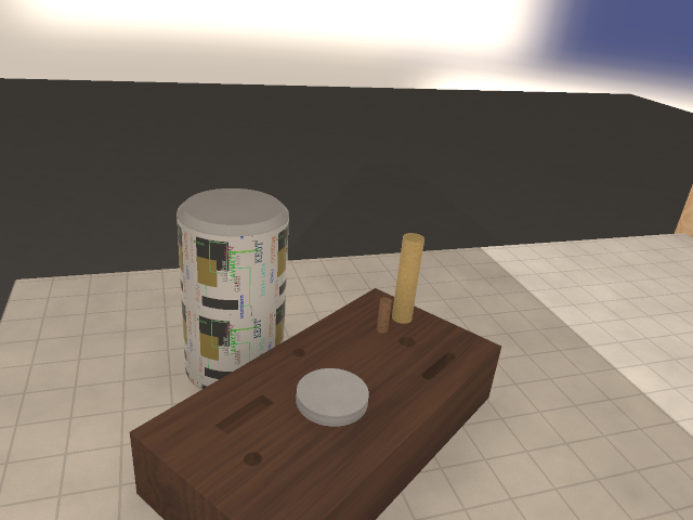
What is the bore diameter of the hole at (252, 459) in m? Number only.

0.009

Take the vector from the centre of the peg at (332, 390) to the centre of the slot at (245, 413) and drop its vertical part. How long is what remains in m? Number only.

0.047

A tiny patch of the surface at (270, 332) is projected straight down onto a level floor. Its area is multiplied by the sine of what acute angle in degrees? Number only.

0

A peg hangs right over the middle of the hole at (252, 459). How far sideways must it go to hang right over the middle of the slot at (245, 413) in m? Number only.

0.031

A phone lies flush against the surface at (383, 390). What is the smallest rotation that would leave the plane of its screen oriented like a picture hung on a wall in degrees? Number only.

90

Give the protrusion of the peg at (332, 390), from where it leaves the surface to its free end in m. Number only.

0.007

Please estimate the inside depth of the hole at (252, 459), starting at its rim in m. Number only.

0.005

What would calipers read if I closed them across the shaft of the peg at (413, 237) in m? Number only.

0.014

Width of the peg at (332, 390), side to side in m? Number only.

0.039

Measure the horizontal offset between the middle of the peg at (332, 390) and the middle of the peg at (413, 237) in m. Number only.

0.100

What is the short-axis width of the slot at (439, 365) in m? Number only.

0.007

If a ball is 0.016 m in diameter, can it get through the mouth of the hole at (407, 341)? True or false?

False.

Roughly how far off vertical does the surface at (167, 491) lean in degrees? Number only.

0

